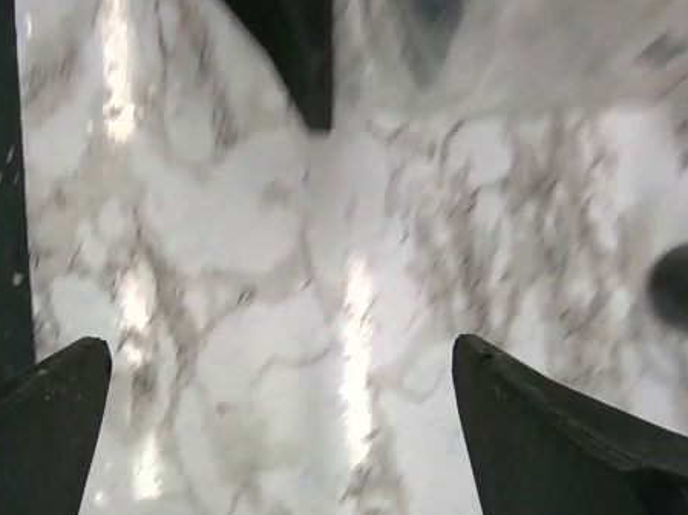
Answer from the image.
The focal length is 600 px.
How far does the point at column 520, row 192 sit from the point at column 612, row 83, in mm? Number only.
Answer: 76
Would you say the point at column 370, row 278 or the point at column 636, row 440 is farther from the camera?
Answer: point at column 370, row 278
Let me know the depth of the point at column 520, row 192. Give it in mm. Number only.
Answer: 342
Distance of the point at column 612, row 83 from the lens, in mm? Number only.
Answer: 337
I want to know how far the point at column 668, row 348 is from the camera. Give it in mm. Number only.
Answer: 364
